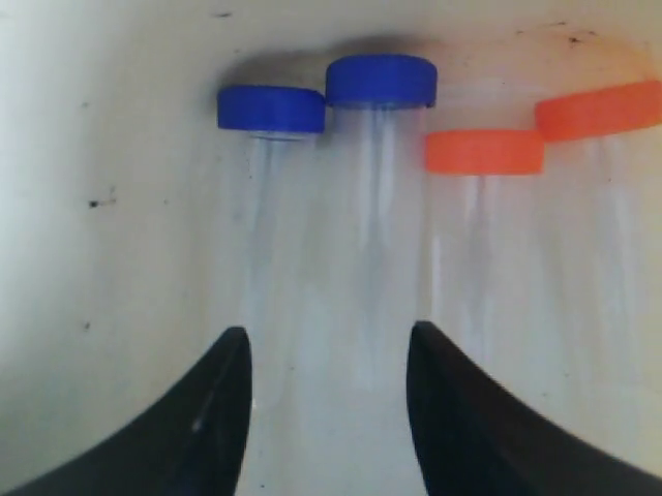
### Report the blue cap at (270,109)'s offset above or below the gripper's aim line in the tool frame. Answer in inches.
2.1 inches up

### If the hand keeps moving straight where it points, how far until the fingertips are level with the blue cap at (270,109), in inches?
about 1.9 inches

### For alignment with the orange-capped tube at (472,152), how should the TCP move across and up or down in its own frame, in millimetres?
47 millimetres right, then 37 millimetres up

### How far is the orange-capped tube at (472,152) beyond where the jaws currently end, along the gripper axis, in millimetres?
about 59 millimetres

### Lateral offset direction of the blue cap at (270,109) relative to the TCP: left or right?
left

